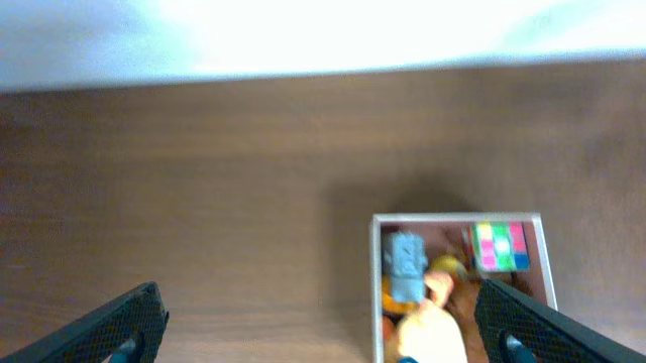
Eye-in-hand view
| measured fingertip distance to the multicoloured puzzle cube | 38.0cm |
